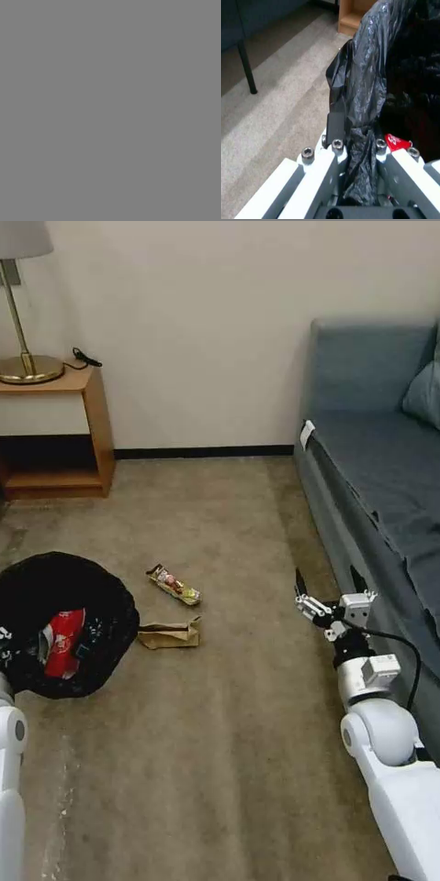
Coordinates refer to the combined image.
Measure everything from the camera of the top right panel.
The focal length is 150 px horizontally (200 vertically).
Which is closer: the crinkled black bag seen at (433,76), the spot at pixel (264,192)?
Out of the crinkled black bag seen at (433,76) and the spot at pixel (264,192), closest to the camera is the spot at pixel (264,192).
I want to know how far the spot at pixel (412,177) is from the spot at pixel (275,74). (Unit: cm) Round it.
The distance from the spot at pixel (412,177) to the spot at pixel (275,74) is 76 centimetres.
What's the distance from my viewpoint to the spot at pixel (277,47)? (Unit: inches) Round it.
The spot at pixel (277,47) has a depth from the camera of 35 inches.
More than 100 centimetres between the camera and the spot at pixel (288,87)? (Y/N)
N.
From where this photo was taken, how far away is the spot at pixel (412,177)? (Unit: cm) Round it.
The estimated depth of the spot at pixel (412,177) from the camera is 7 centimetres.
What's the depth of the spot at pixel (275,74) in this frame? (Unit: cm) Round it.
In this image, the depth of the spot at pixel (275,74) is roughly 75 centimetres.
